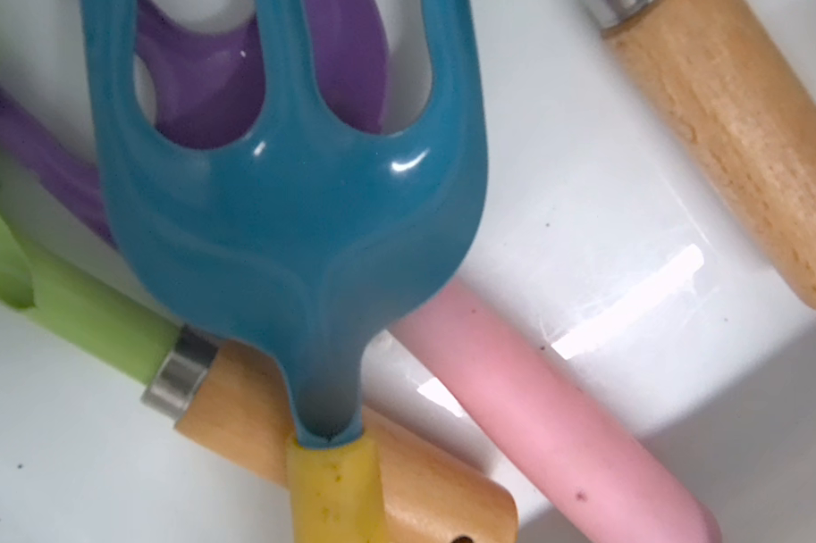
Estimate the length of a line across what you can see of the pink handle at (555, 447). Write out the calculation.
Real size ≈ 2.2 cm
Edge pixels: (527, 477), (598, 403)
Apparent size = √((598 − 527)² + (477 − 403)²) = 103 px
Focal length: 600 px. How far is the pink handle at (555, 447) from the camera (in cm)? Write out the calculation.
Distance = focal length × real size / apparent size = 600 × 2.2 / 103 = 12.8 cm
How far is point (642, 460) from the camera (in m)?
0.14
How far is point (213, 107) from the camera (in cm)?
11.5
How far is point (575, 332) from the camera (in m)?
0.14
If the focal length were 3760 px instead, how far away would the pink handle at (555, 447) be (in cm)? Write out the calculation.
Distance = focal length × real size / apparent size = 3760 × 2.2 / 103 = 80.3 cm
